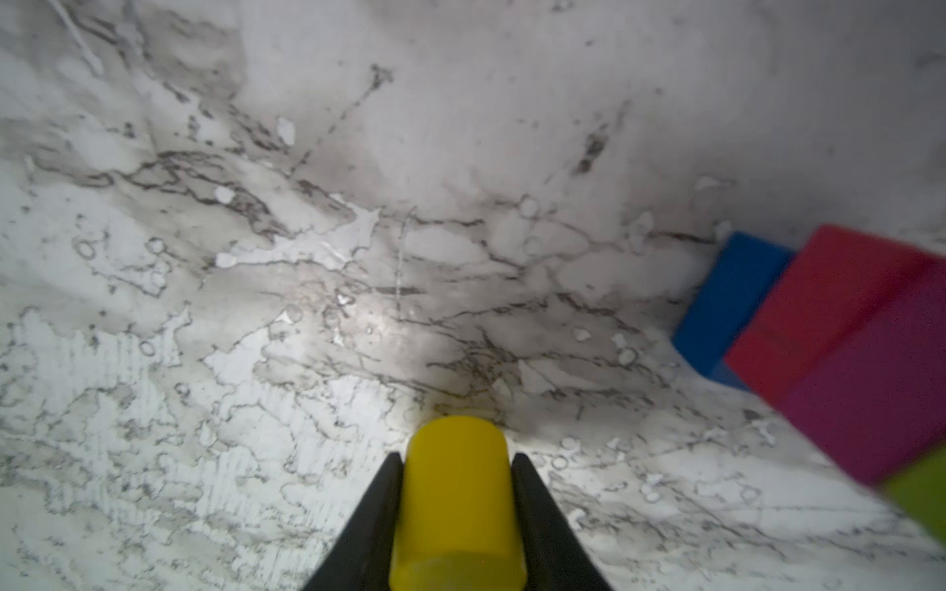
Would turning the camera right swing it away from or toward the tower at x=839, y=328?
Toward.
From the camera's view, which of left or right makes the statement 'the tower at x=839, y=328 lies to the ___ of the yellow cylinder at x=456, y=511' true?
Right.
